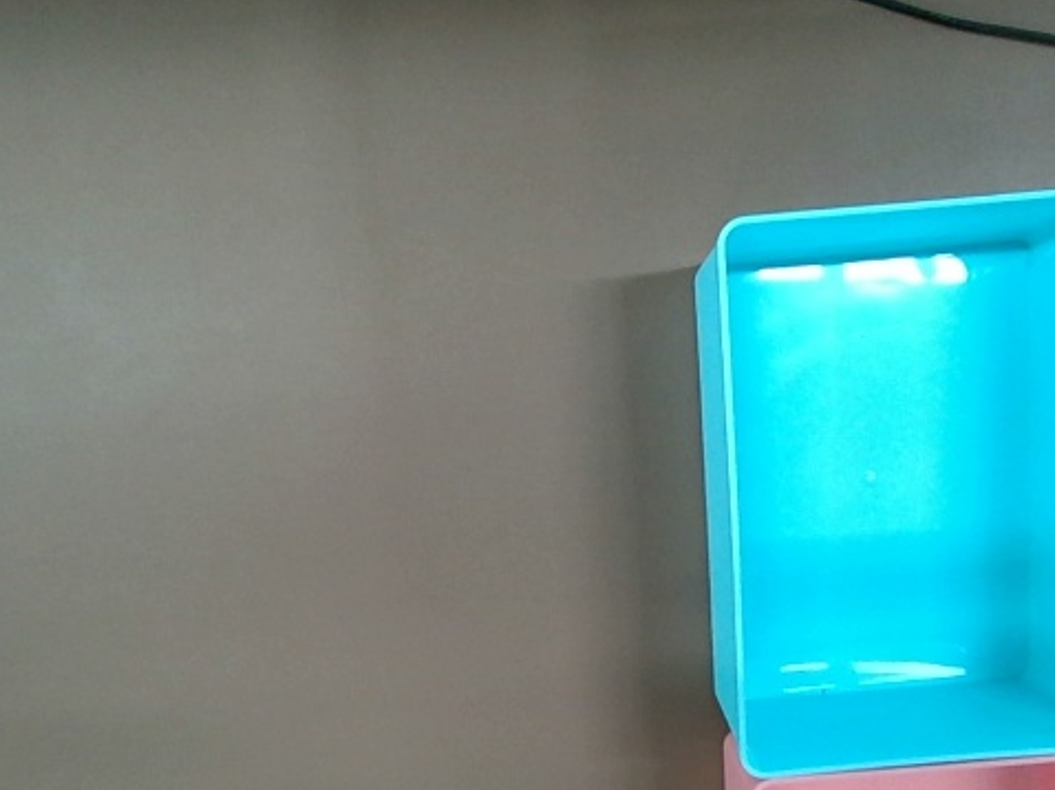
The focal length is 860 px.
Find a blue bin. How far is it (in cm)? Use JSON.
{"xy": [928, 374], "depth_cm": 56.5}
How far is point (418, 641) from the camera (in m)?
0.592
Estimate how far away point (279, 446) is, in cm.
57.4
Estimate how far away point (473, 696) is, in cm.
59.7
